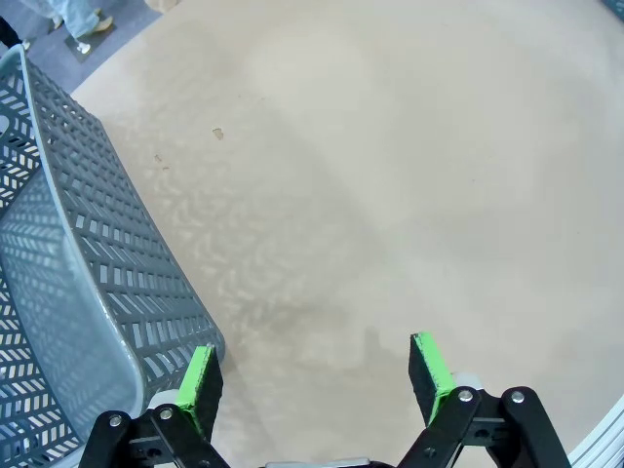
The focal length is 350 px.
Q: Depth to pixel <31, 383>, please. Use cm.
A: Its depth is about 24.1 centimeters.
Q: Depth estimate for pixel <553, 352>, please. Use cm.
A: 21.7 centimeters, roughly.
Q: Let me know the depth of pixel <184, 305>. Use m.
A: Somewhere near 0.226 meters.
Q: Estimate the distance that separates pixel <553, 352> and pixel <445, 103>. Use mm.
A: The distance is about 217 millimeters.
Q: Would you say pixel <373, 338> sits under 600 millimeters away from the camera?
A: Yes
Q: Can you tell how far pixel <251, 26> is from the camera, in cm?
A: The depth is 29.6 centimeters.
